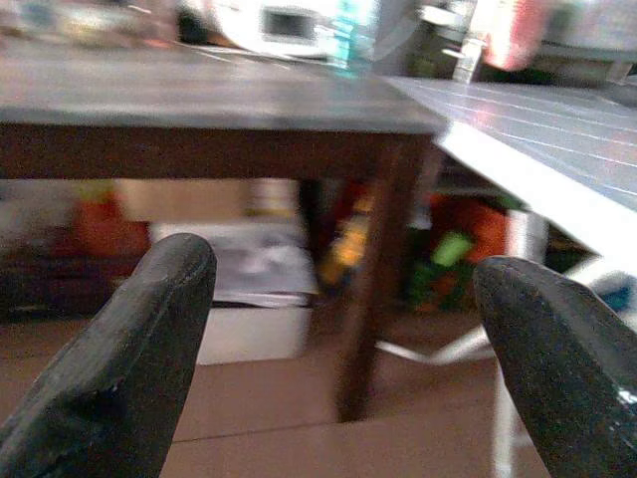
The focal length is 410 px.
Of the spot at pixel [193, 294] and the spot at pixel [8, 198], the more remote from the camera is the spot at pixel [8, 198].
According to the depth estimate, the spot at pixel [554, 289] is 7.8 cm from the camera.
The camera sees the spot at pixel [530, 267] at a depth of 8.9 cm.
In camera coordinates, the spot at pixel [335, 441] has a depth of 86.0 cm.
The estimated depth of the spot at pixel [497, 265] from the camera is 9.6 cm.
